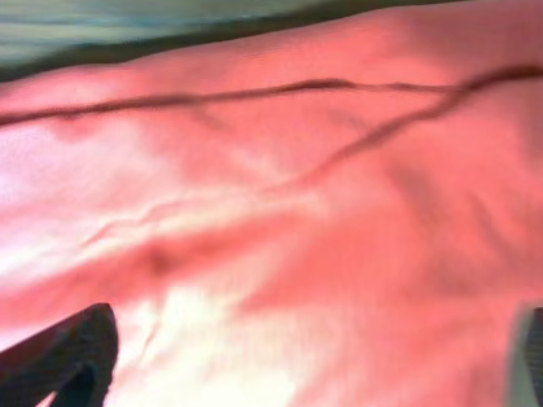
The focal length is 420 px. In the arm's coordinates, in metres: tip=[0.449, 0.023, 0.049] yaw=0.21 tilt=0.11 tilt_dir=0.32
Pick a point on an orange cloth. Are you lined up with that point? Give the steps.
Orange cloth: pixel (301, 188)
Going straight down, the gripper lands at: (304, 217)
Offset right in the picture ≈ -0.001 m
Offset up in the picture ≈ 0.011 m
Picture right, in the arm's axes = (cos(yaw), sin(yaw)) = (cos(0.21), sin(0.21)) = (0.978, 0.208)
Picture up, in the arm's axes = (-sin(yaw), cos(yaw)) = (-0.208, 0.978)
Move = offset right * picture right + offset up * picture up = -0.001 * (0.978, 0.208) + 0.011 * (-0.208, 0.978) = (-0.003, 0.011) m
Goal = tip + move = (0.449, 0.023) + (-0.003, 0.011) = (0.446, 0.034) m
Length of the move = sqrt((-0.003)^2 + 0.011^2) = 0.011 m
Lined up (within 0.02 m)? 0.011 < 0.02, so yes
